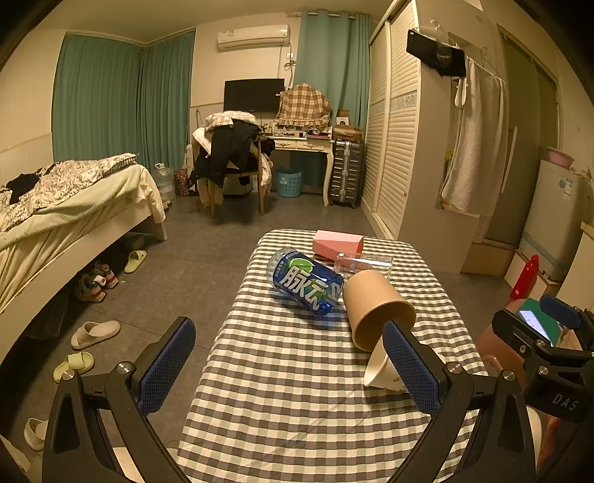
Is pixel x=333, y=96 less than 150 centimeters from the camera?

nope

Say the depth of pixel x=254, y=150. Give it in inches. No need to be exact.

67 inches

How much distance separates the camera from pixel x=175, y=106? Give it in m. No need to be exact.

2.37 meters

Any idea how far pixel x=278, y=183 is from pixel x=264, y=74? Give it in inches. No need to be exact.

55 inches

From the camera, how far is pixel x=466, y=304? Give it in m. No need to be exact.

1.04 meters

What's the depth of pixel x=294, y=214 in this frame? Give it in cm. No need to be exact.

208 centimeters

